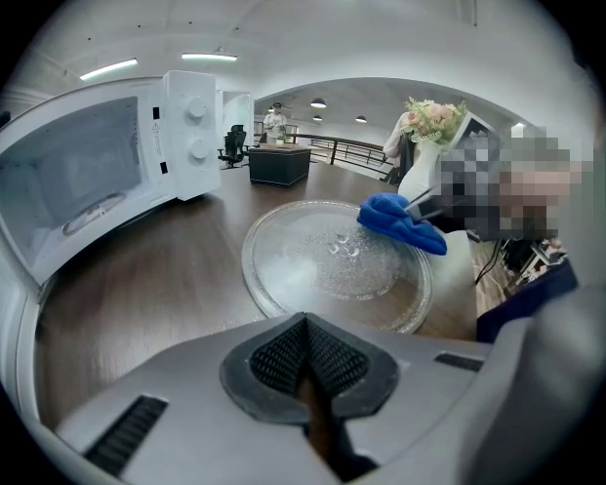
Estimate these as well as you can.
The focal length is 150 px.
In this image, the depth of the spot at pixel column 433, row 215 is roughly 7 inches.
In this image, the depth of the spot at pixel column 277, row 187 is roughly 15 inches.
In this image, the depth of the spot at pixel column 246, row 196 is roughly 12 inches.
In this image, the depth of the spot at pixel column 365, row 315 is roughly 5 inches.
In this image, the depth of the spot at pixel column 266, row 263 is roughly 6 inches.
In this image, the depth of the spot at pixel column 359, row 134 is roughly 150 inches.
